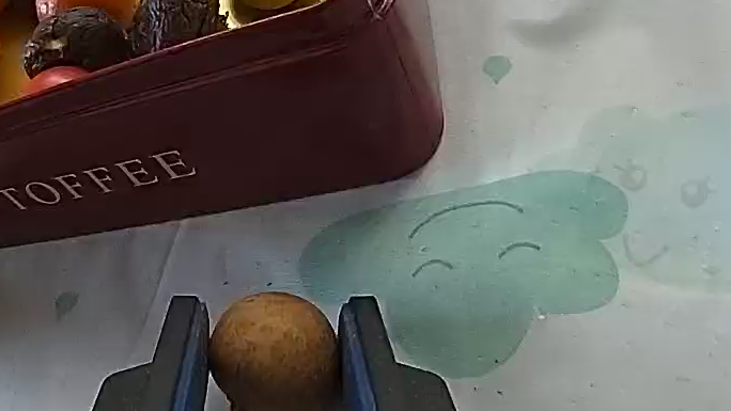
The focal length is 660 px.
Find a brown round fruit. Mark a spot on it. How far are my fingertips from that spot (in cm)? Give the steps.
Where the fingertips would meet: at (279, 331), depth ≈ 12.9 cm
Brown round fruit: at (274, 357), depth ≈ 10.9 cm
Forward = object depth - fingertip depth = 10.9 - 12.9 = -2.0 cm
Right of the fingertips ≈ -0.1 cm
Down from the fingertips ≈ -0.1 cm
Total distance = √(forward² + right² + down²) = √((-2.0)² + (-0.1)² + (-0.1)²) = 2.0 cm
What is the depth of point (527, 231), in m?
0.127
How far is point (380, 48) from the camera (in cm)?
12.5
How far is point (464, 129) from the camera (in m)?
0.151
